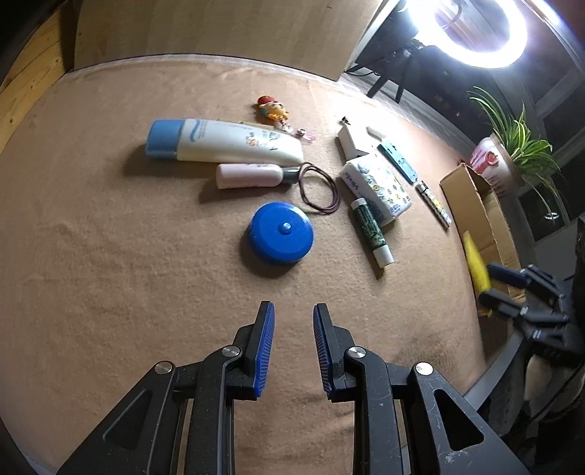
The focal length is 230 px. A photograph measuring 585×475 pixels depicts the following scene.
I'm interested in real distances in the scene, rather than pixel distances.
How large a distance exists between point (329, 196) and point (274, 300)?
118 millimetres

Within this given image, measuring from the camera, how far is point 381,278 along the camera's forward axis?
204mm

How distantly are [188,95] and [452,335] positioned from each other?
446 millimetres

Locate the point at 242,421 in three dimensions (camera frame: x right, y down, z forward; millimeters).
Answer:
(-35, 118, 117)

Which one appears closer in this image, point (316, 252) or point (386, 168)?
point (316, 252)

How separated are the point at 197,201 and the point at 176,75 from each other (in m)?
0.23

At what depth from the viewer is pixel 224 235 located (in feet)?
0.54

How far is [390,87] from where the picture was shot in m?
0.48

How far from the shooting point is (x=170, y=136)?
0.15m

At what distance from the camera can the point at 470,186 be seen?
274mm

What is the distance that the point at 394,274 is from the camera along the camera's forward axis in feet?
0.70

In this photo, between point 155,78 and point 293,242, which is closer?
point 293,242

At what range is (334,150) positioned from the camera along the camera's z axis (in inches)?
9.91

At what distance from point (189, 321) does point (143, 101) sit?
258 mm

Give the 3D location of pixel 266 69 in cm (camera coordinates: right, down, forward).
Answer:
(-4.5, -30.3, 29.1)

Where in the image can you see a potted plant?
[512, 145]

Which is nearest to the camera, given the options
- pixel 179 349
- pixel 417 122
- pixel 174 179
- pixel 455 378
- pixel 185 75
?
pixel 179 349

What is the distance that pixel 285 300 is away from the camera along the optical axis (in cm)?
16.3
